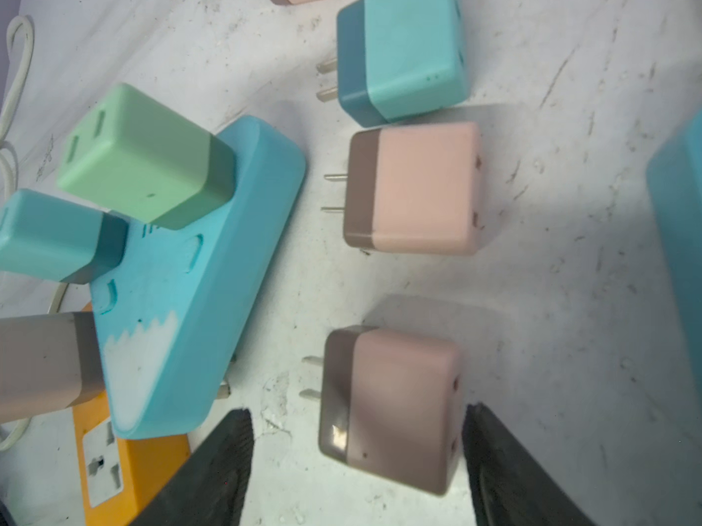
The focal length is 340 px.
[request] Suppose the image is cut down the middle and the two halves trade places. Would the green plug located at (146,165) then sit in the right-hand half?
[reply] yes
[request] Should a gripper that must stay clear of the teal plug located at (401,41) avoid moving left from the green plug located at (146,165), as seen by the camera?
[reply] no
